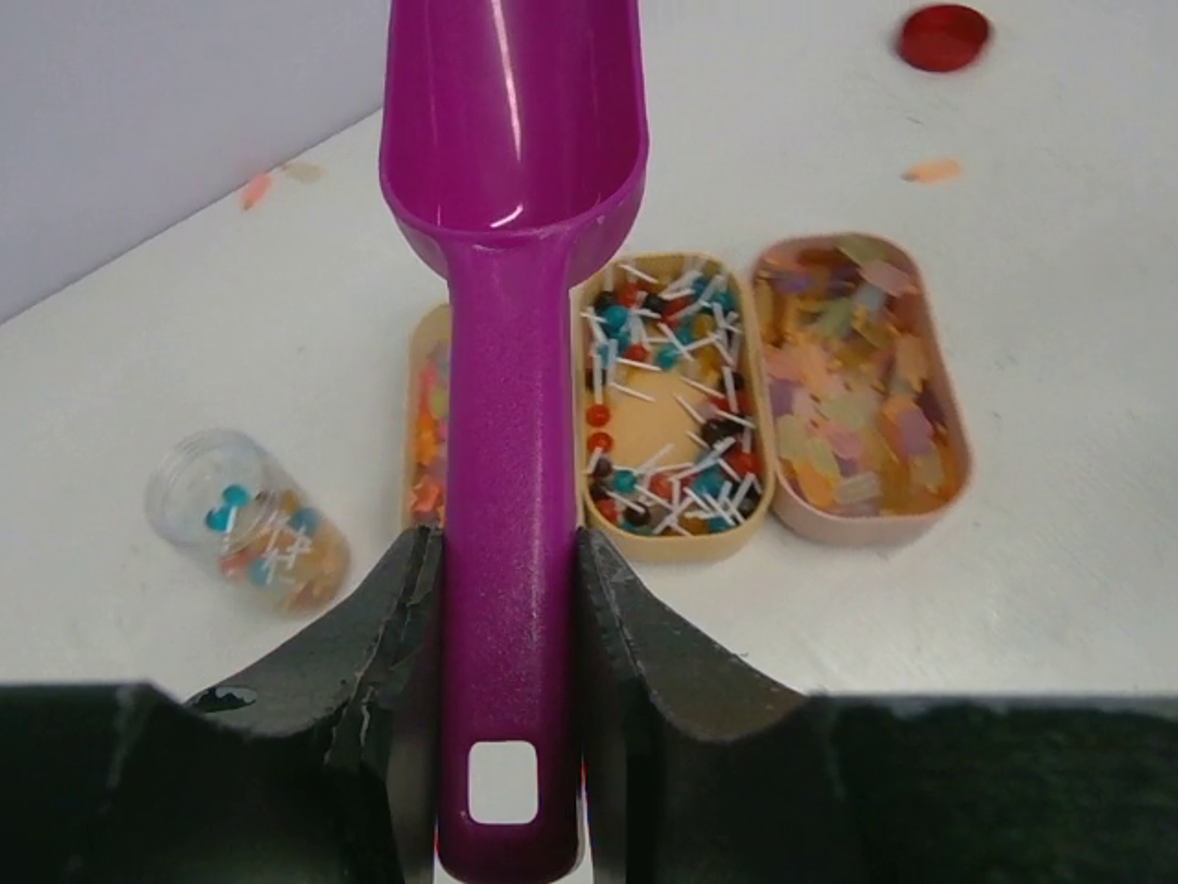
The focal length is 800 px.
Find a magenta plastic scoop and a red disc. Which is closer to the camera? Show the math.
Magenta plastic scoop: at (516, 133), depth ~ 18.1 cm
Red disc: at (945, 35), depth ~ 60.6 cm
Compare the depths: 18.1 < 60.6
Answer: magenta plastic scoop
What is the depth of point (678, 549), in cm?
42.5
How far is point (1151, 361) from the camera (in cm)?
46.5
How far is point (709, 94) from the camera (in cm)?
61.4
